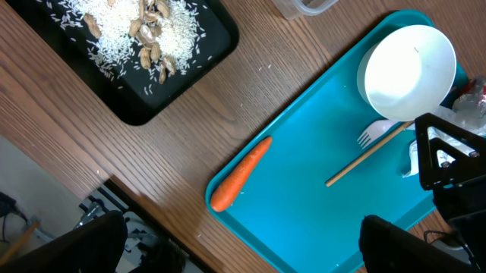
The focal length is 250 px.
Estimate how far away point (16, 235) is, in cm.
123.3
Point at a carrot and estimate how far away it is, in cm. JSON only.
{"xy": [226, 192], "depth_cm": 35.9}
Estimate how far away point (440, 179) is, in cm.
21.5
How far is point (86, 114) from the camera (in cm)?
34.0
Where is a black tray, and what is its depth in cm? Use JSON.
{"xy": [134, 105], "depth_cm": 34.2}
